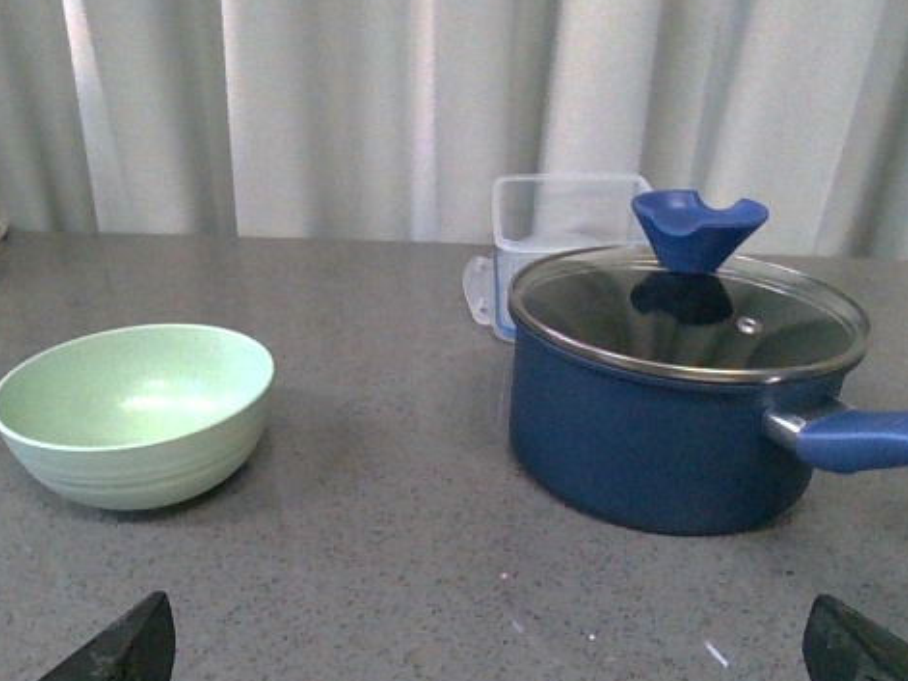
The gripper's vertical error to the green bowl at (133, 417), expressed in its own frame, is 5.5 in down.
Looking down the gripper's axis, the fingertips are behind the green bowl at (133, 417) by 12.3 in.
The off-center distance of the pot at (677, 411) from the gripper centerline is 4.2 in to the right.
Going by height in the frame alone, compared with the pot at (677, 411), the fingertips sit lower.
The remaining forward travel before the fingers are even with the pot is 8.5 in.
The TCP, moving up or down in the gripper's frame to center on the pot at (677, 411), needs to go 3.3 in down.
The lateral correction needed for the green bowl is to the left.
